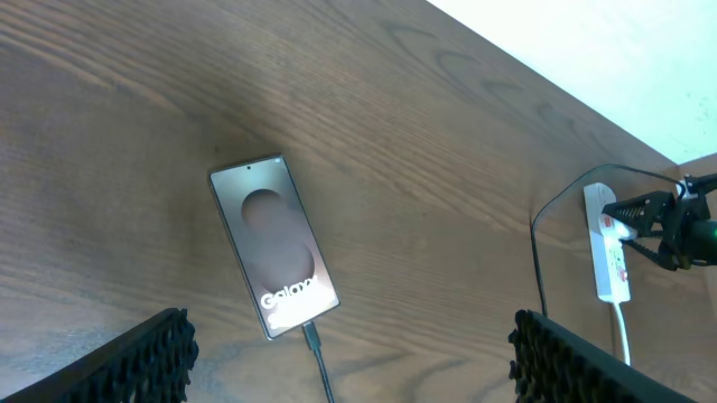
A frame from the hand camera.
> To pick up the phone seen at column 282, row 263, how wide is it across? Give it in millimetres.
Somewhere near 74 millimetres.
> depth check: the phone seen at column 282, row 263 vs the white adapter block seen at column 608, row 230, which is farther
The white adapter block, it's more distant.
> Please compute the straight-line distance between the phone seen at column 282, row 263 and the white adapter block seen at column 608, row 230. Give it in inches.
Around 21.5 inches, point to point.
